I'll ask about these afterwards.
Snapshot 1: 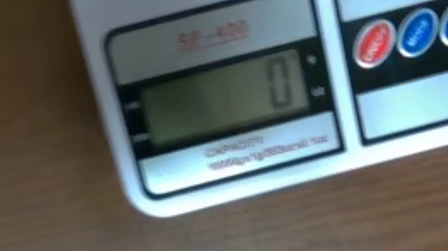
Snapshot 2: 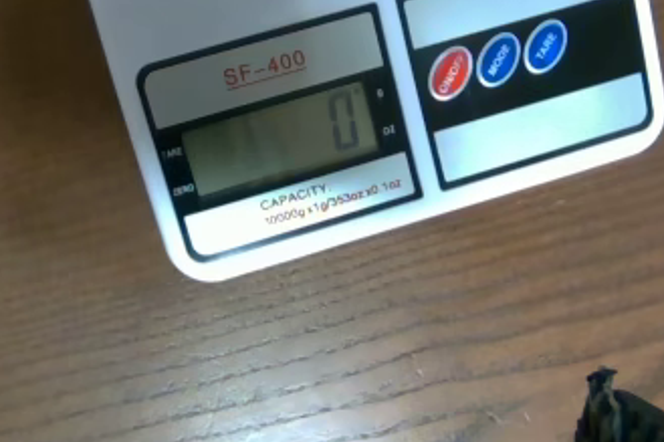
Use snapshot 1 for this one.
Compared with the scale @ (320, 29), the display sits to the left in the photo.
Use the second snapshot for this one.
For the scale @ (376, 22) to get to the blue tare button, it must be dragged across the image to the right.
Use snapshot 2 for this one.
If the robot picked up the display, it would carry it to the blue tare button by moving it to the right in the frame.
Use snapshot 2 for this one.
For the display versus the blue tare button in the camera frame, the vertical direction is down.
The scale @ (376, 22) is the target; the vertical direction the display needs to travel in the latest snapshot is up.
